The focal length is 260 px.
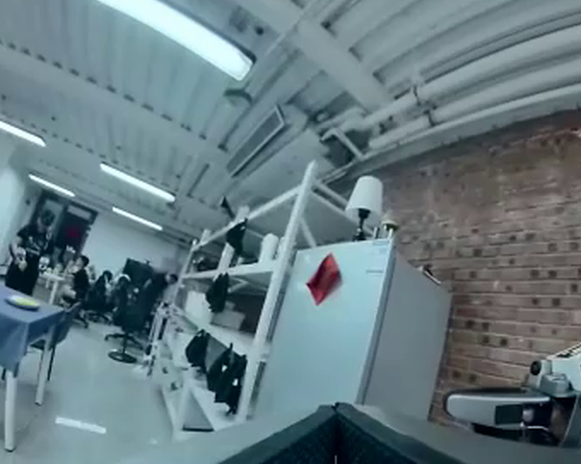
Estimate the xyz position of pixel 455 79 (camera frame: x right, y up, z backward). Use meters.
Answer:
(0.792, 0.811, -1.092)

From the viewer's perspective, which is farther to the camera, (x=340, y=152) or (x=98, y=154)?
(x=98, y=154)

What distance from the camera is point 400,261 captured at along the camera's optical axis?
0.788m

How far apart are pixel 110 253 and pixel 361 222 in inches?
209.34

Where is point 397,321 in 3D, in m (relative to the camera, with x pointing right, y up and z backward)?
(0.341, -0.283, -0.747)

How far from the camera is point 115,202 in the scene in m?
4.606

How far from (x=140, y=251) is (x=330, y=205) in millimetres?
4832

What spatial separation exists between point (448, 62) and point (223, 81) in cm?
174.9

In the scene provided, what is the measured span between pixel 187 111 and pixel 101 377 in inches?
118.39

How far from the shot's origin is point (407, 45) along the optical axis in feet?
4.527

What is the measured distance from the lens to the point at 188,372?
1.738 metres

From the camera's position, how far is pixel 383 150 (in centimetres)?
173.0

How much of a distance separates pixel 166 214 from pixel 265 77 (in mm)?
3834

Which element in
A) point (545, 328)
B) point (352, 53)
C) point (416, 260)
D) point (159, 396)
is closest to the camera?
point (545, 328)

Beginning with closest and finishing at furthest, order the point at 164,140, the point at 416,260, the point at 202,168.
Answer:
the point at 416,260, the point at 164,140, the point at 202,168

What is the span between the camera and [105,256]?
4.645 metres

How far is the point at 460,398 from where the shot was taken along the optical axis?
18.7 centimetres

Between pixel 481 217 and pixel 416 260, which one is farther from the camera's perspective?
pixel 416 260

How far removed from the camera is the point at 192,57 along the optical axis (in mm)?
1975

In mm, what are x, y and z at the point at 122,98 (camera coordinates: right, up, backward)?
(-1860, 1520, -2589)

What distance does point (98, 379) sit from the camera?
2227mm

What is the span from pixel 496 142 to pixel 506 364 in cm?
120.0

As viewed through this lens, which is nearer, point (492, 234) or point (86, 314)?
point (492, 234)
